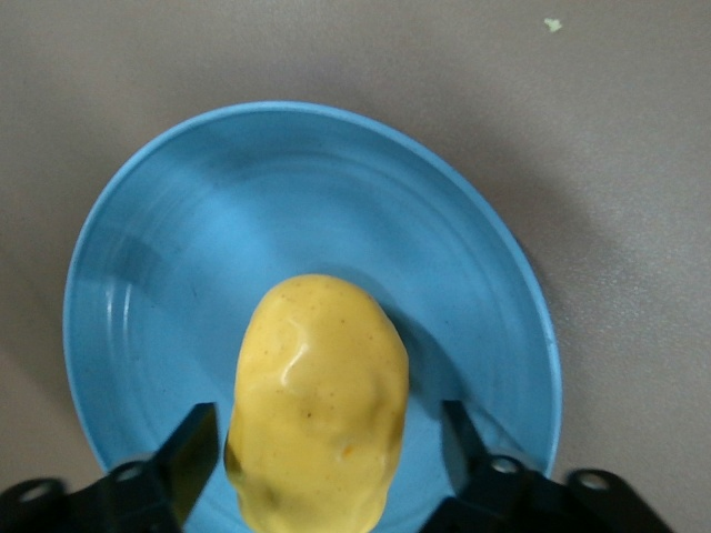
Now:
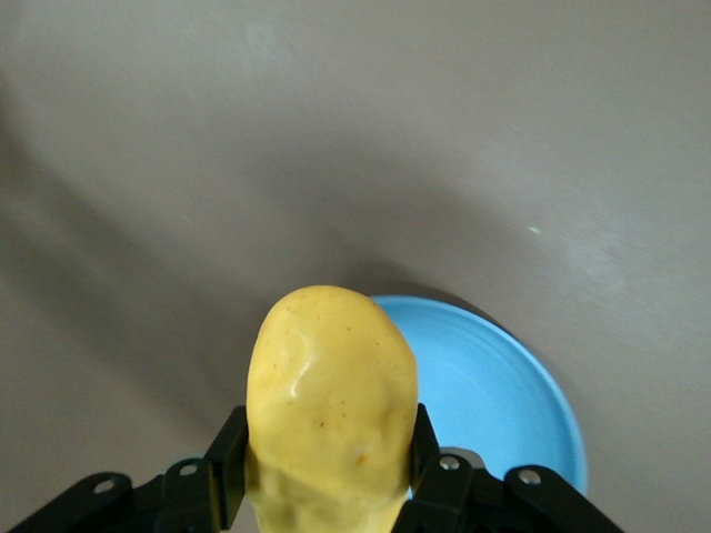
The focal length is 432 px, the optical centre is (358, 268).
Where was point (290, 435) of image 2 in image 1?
moved
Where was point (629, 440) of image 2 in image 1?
[650, 415]
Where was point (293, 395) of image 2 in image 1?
moved
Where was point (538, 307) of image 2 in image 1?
[538, 169]
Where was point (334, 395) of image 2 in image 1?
moved
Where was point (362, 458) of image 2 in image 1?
moved
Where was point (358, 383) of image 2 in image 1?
moved
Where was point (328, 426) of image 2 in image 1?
moved
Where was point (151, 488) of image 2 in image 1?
on the gripper
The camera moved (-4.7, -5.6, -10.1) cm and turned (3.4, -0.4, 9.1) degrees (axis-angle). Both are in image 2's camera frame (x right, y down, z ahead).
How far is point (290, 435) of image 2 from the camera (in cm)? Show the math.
Match in image 1: it moved, so can't triangulate
Depth ≈ 11.9 cm
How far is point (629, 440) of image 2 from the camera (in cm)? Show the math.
Match in image 1: (650, 415)
Lens distortion: small
Without the rotation = (650, 415) rotated by (-3.4, 0.4, -9.1) degrees = (682, 395)
Disparity in x = 682 − 629 = 53 px
Pixels from centre = 682 − 358 = 324 px
Depth = (focal length × move right − pixels from centre × move ahead) / disparity = (432 × (-4.7) − 324 × (-10.1)) / 53 = (-2030.4 − (-3272.4)) / 53 = 1242 / 53 = 23.4 cm
